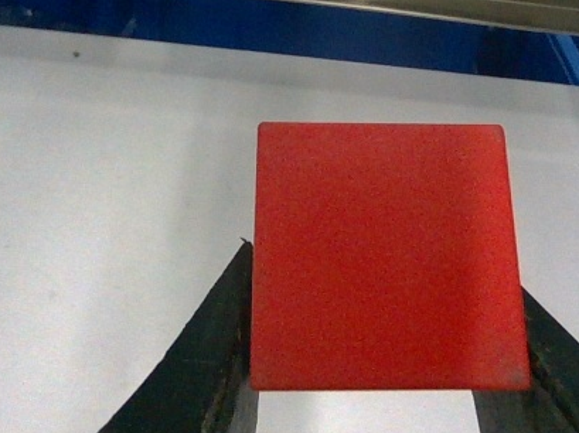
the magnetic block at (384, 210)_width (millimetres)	35
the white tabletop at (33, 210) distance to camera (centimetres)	33.9
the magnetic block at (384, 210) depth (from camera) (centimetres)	7.8
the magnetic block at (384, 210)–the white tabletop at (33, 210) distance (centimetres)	31.8
